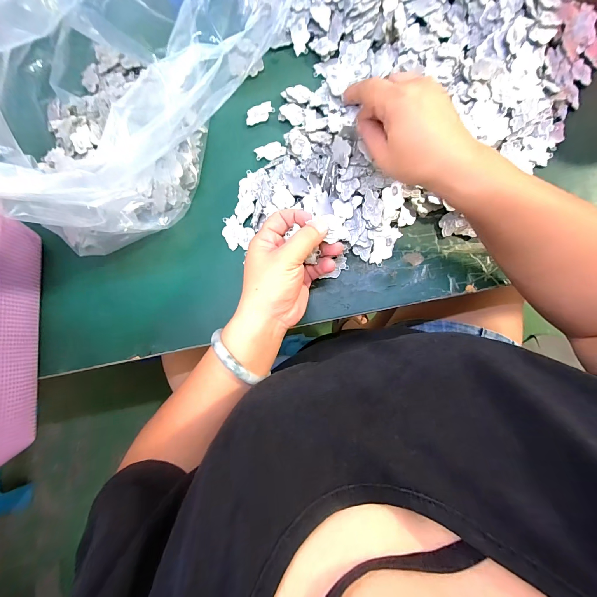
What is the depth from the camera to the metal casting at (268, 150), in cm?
34.5
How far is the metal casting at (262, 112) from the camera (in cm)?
35.5
